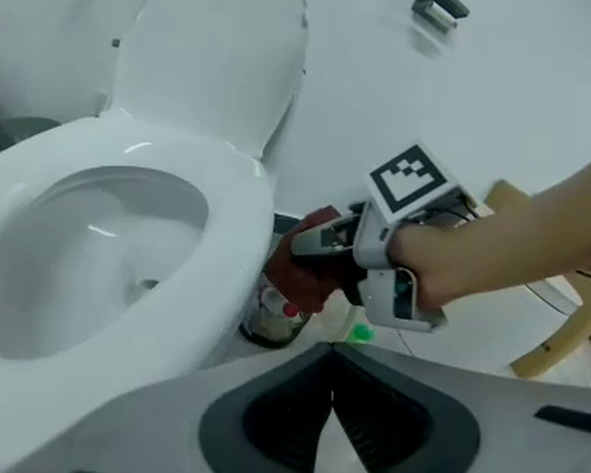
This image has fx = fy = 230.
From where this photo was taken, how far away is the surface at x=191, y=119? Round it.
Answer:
Its depth is about 15 inches.
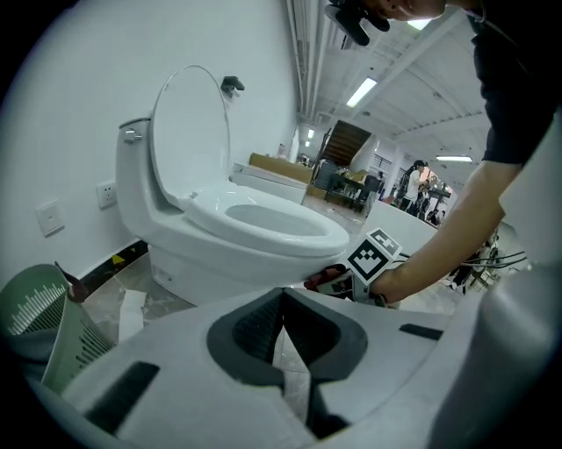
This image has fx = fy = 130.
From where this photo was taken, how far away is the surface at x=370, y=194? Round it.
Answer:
Its depth is about 147 inches.
